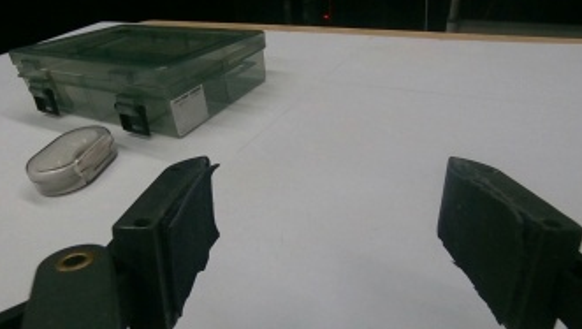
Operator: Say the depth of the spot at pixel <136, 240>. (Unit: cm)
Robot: approx. 6.8 centimeters
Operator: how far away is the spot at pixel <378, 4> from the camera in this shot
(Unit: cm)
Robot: approx. 165.5 centimeters
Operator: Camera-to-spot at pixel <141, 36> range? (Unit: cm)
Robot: approx. 41.8 centimeters
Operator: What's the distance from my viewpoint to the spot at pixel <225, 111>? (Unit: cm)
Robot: approx. 32.6 centimeters
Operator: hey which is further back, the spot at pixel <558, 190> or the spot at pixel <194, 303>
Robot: the spot at pixel <558, 190>
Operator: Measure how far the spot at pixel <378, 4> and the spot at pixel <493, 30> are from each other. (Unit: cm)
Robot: approx. 48.2 centimeters
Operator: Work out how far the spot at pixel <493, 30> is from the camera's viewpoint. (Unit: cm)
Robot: approx. 142.3 centimeters
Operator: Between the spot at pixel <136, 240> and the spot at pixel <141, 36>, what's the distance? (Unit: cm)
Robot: approx. 40.4 centimeters
